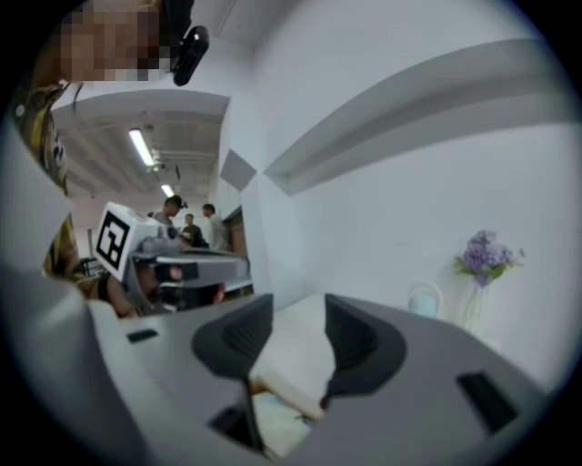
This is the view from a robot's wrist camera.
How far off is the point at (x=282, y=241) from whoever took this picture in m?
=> 0.771
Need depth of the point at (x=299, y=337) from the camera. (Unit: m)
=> 0.414
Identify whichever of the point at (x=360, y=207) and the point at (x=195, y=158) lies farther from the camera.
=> point at (x=195, y=158)
